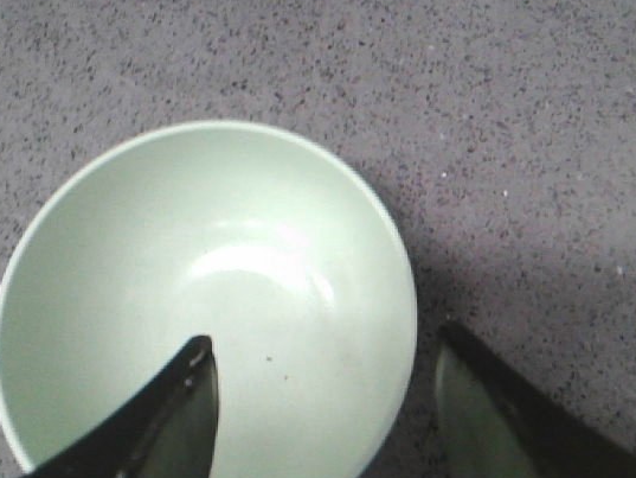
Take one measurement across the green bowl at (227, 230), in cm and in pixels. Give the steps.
Physical span ~ 13.5 cm
Edges: (8, 266), (413, 360)
Apparent span = sqrt((413 - 8)**2 + (360 - 266)**2) = 416 px
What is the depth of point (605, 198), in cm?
25.6
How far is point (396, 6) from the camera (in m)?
0.30
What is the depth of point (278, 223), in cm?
24.3
